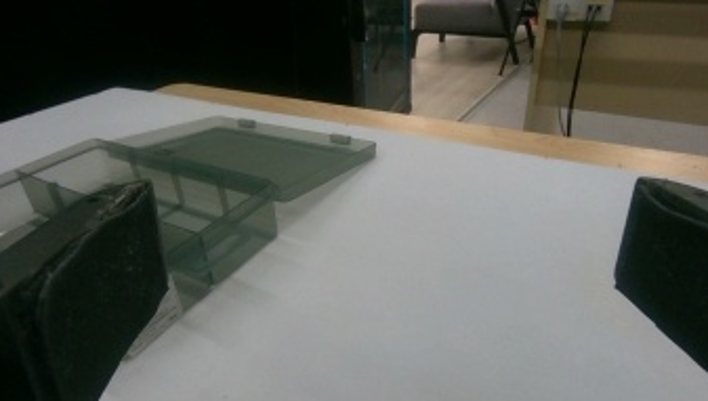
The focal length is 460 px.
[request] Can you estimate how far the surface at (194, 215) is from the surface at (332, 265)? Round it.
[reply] 5 inches
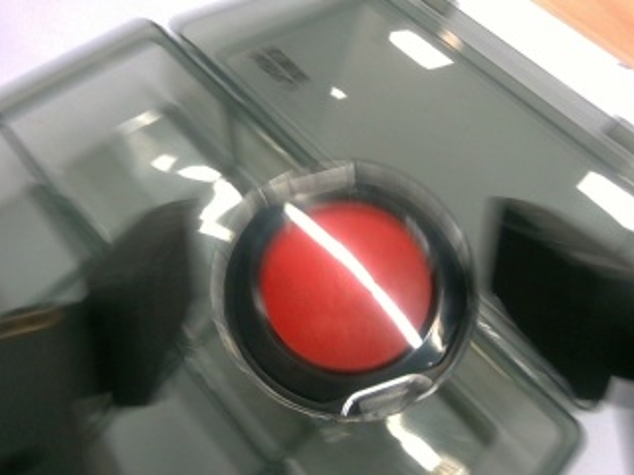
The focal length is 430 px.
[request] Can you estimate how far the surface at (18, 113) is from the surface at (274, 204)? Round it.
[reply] 6 inches
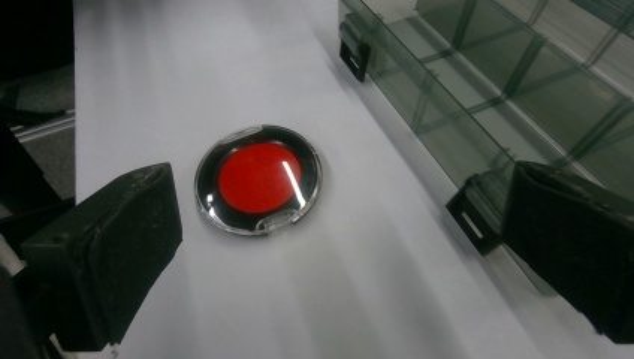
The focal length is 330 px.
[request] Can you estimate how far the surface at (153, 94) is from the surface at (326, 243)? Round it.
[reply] 6 inches
